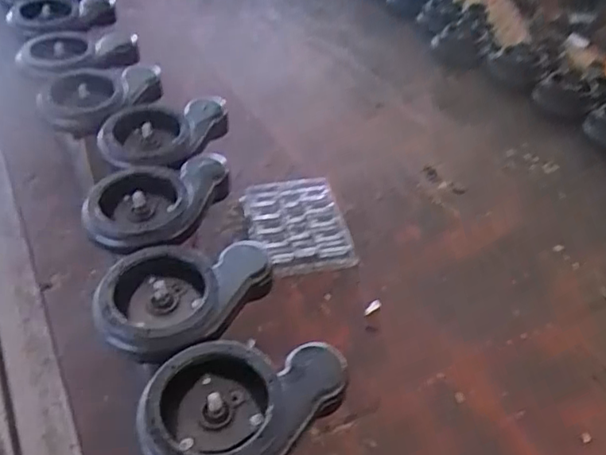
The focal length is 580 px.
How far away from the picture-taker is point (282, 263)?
2.635ft

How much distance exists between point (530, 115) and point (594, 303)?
0.471m

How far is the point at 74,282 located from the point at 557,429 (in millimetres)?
629

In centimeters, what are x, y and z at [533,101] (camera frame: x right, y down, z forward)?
(46.6, -25.5, 116.5)

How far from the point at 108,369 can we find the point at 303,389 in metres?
0.306

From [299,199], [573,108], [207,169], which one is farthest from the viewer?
[573,108]

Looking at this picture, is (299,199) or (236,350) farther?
(299,199)

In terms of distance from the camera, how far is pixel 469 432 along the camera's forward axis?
2.117 ft

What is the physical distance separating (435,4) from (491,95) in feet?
1.324

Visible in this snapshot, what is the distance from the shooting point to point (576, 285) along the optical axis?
82.2 centimetres

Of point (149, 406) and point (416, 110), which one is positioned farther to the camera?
point (416, 110)

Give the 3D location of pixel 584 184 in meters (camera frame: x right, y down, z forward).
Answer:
(0.484, -0.073, 0.988)

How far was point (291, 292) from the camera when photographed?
2.578 ft

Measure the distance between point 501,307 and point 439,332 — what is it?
0.103 metres

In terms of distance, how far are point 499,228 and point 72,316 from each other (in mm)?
637

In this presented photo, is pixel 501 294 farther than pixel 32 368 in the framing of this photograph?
Yes

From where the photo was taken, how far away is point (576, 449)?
2.107 feet

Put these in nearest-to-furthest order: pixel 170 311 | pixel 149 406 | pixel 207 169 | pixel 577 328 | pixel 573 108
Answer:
pixel 149 406, pixel 170 311, pixel 207 169, pixel 577 328, pixel 573 108

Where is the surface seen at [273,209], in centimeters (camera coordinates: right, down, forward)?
(-4.5, -2.7, 86.9)

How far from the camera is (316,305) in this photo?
2.517 feet

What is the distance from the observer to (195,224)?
624 millimetres

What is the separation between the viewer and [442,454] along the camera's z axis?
2.055 ft

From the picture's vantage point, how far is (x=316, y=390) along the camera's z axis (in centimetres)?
46.4
